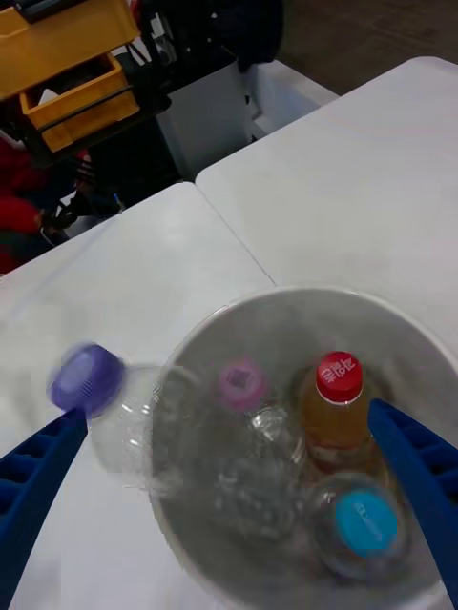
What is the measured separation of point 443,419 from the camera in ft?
0.809

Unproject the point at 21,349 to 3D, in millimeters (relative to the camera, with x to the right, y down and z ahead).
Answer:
(-345, 70, 631)

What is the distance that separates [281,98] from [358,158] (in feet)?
5.224

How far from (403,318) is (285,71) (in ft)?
7.335

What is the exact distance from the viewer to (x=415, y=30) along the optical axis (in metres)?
2.686

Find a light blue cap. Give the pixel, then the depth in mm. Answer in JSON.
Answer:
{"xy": [367, 521], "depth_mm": 203}

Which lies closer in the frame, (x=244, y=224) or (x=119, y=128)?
(x=244, y=224)

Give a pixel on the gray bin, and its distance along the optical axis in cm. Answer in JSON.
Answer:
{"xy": [286, 314], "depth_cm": 30.7}

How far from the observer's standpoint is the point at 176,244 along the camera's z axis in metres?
0.684

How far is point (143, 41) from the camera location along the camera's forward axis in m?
1.140

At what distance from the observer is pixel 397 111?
762 mm

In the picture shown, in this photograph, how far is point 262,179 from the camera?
2.390 feet

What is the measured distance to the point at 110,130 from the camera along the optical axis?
102.7cm

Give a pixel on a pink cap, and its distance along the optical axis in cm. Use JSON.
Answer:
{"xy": [239, 382], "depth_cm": 26.7}

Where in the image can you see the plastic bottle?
(133, 428)

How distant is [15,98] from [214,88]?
1.958 feet

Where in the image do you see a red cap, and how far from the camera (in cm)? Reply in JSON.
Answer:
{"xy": [340, 376], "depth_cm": 25.4}

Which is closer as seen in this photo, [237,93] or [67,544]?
[67,544]

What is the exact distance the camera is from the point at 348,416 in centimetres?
27.1

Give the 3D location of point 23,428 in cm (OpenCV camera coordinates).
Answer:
(-29.5, 17.7, 54.4)

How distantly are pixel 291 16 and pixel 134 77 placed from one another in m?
3.105

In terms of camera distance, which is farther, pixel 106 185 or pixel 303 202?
pixel 106 185
